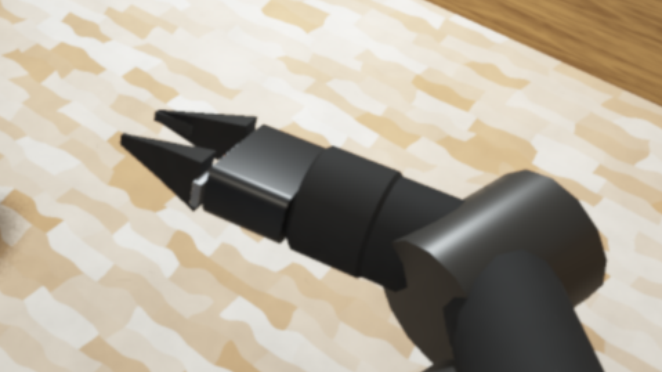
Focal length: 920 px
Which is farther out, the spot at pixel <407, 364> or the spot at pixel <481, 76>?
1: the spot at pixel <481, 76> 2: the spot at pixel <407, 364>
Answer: 1
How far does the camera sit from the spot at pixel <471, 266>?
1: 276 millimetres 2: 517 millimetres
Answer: 2
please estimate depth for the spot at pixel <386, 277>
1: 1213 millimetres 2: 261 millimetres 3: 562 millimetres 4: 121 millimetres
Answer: 3
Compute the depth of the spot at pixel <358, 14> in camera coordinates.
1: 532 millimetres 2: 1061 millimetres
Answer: 2
